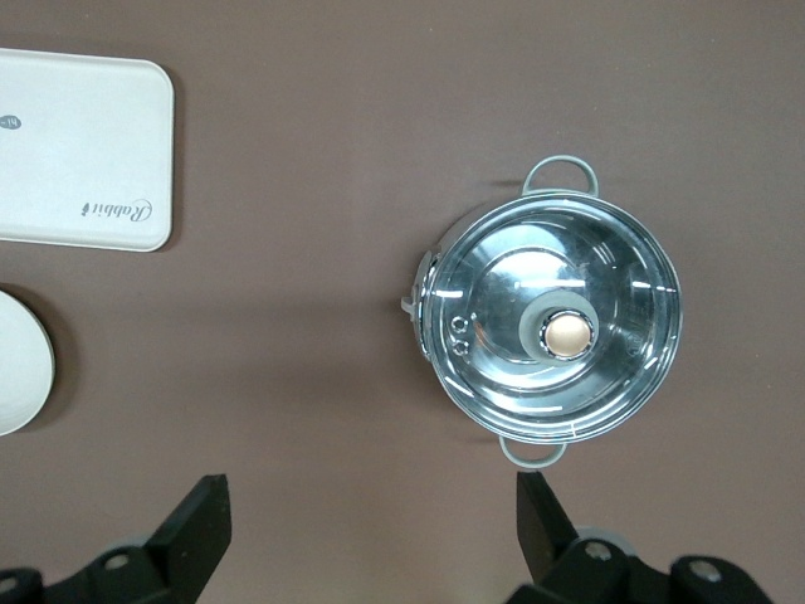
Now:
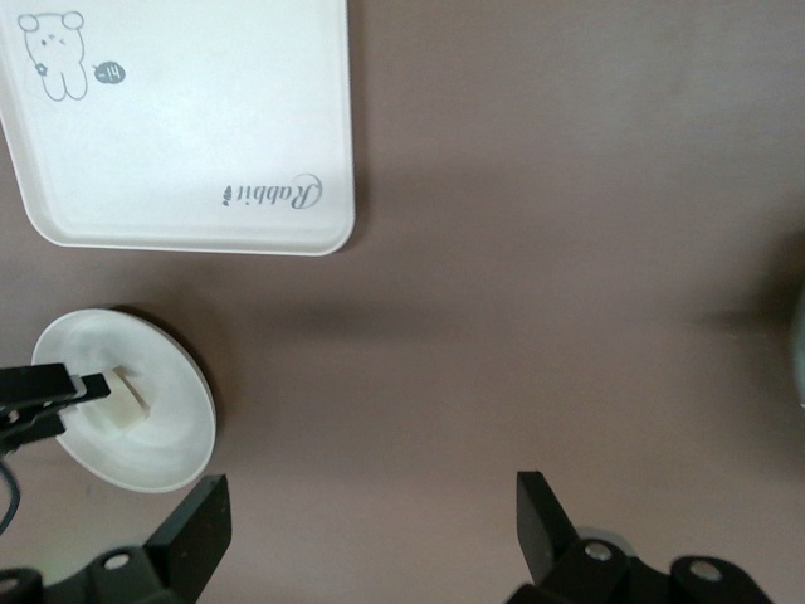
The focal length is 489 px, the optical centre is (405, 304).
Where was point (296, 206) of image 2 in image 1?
[133, 220]
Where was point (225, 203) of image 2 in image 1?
[83, 214]
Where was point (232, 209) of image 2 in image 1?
[87, 218]
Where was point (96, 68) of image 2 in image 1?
[0, 118]
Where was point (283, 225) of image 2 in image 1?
[123, 231]
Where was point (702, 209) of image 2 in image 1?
[375, 236]
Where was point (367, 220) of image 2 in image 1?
[181, 232]
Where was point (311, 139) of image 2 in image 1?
[146, 177]
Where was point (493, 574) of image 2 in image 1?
[262, 500]
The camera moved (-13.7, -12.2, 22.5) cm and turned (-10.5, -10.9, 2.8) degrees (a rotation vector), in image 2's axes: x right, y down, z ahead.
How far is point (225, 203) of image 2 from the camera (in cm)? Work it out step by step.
Same point in image 1: (83, 214)
Lens distortion: small
Without the rotation = (83, 214) rotated by (10.5, 10.9, -2.8) degrees = (186, 144)
Parallax in y = 144 - 203 = -59 px
Pixels from centre = 144 - 304 = -160 px
Depth = (focal length × move down - pixels from centre × move ahead) / parallax = (489 × (-12.2) - (-160) × 22.5) / (-59) = (-5965.8 - (-3600)) / (-59) = -2365.8 / (-59) = 40.1 cm
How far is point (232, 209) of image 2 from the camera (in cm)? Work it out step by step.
Same point in image 1: (87, 218)
Lens distortion: small
Without the rotation = (87, 218) rotated by (10.5, 10.9, -2.8) degrees = (190, 148)
Parallax in y = 148 - 209 = -61 px
Pixels from centre = 148 - 304 = -156 px
Depth = (focal length × move down - pixels from centre × move ahead) / parallax = (489 × (-12.2) - (-156) × 22.5) / (-61) = (-5965.8 - (-3510)) / (-61) = -2455.8 / (-61) = 40.3 cm
